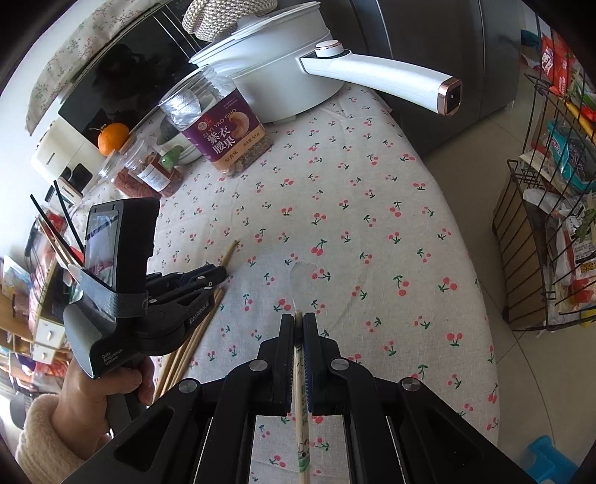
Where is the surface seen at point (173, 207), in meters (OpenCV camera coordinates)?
(-0.226, -0.098, 0.360)

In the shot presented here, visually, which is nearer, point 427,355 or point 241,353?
point 427,355

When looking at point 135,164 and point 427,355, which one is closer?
point 427,355

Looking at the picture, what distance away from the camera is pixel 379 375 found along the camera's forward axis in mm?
158

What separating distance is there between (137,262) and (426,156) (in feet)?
2.289

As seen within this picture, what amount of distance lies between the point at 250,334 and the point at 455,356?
18.6 centimetres

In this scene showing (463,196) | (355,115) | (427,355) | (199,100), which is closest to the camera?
(427,355)

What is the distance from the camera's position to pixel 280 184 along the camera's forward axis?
27.9cm

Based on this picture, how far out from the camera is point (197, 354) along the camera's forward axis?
0.751 feet

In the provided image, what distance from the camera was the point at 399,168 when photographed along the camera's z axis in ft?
0.731

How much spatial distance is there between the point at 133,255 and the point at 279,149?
26.5 centimetres

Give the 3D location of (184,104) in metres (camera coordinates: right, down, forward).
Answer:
(-0.141, -0.194, 0.206)

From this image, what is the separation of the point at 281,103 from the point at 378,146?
164mm

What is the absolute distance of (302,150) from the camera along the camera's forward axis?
0.949 feet

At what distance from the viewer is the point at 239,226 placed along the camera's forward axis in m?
0.278

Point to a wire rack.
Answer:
[540,223]

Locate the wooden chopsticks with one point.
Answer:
(193, 341)

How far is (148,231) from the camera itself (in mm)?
119

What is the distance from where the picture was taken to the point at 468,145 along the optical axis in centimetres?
50.5

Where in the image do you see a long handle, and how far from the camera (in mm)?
(373, 75), 163 mm
